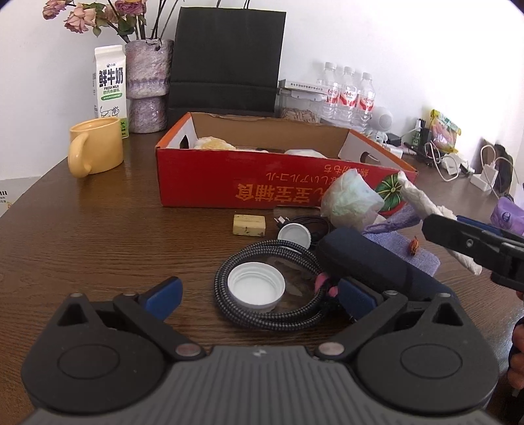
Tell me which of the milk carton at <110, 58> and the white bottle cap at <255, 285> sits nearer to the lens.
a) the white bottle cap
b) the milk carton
a)

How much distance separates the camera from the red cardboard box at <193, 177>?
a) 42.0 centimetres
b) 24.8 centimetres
b)

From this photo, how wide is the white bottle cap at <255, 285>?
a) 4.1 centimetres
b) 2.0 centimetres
a)

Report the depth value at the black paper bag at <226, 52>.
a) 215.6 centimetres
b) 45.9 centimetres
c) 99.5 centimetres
b)

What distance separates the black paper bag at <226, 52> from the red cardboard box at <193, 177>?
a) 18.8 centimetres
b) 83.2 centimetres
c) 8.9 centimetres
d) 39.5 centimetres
d)

